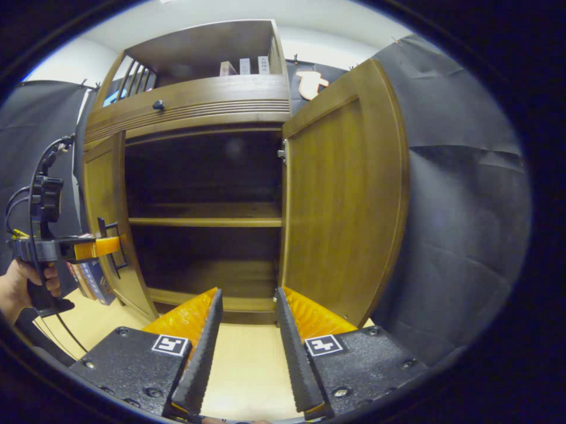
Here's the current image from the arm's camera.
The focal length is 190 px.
Work out how far the wooden shelf at column 206, row 221 is from the camera's viewpoint. (in centimeters)
37.9cm
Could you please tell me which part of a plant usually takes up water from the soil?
The roots usually take up water from the soil.
Are the camera and the surface at column 335, row 172 separated by more than 10cm?
yes
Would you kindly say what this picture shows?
It shows a wooden cabinet with its doors open, seen past the jaws of a gripper, while a hand holds another gripper device at the left.
Work out which of the surface at column 271, row 109 and the surface at column 390, row 149 is closer to the camera.
the surface at column 390, row 149
Is the distance from the camera to the wooden shoe cabinet at column 201, row 98 greater than the distance to the surface at column 379, row 225?
yes
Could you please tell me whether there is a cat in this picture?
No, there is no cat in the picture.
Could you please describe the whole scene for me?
A brown wooden cabinet stands on a pale floor with its lower doors open, and a few upright items sit in its open top section. Dark sheeting hangs on both sides, and a hand at the left holds a gripper device near the left door. Black gripper jaws with orange parts and printed markers reach in from the bottom of the wide, round view.
